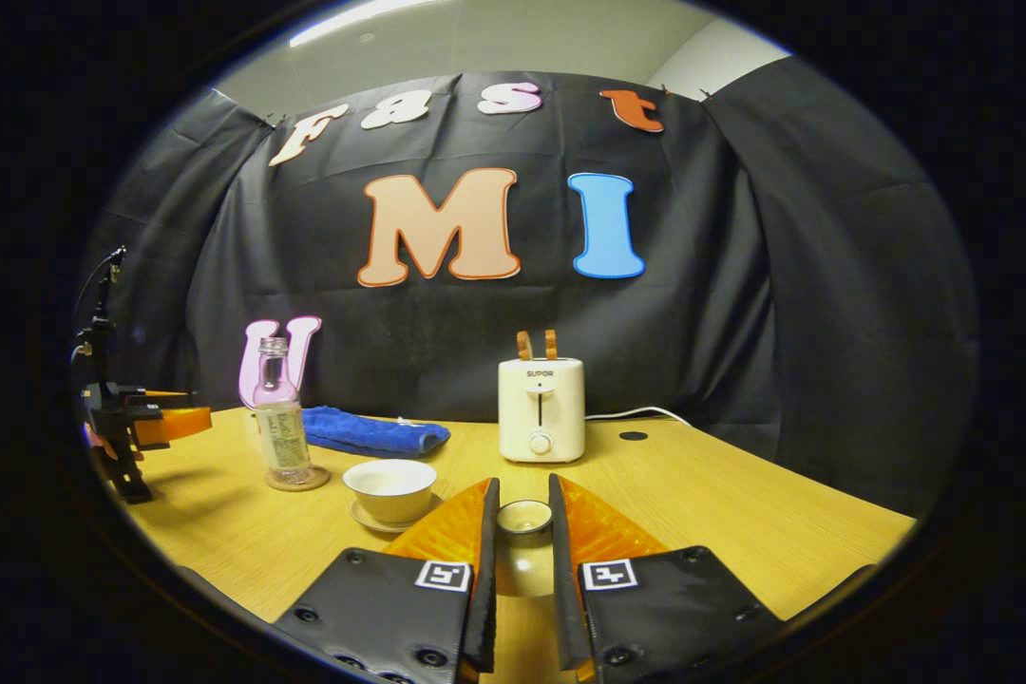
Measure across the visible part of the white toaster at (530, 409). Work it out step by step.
Real span ≈ 13.8 cm
Opposite edges: (498, 409), (584, 409)
Span in pixels = 584 - 498 = 86 px
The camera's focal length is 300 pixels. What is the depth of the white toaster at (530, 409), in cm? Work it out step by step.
Distance = focal length × real span / span in pixels = 300 × 13.8 / 86 = 48.1 cm
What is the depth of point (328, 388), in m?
0.729
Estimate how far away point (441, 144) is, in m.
0.652
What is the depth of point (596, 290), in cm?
73.0
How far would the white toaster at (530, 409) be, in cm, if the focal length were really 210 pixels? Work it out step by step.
Distance = focal length × real span / span in pixels = 210 × 13.8 / 86 = 33.7 cm
